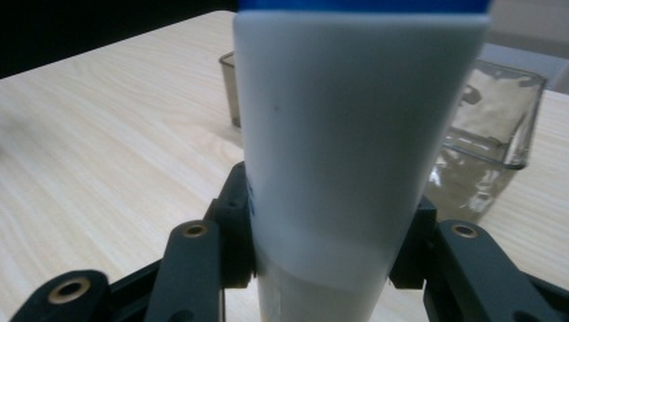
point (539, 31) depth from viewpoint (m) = 1.114
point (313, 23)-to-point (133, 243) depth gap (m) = 0.186
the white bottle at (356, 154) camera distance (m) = 0.049
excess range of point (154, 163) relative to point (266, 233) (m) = 0.226
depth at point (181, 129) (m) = 0.333
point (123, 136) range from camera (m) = 0.327
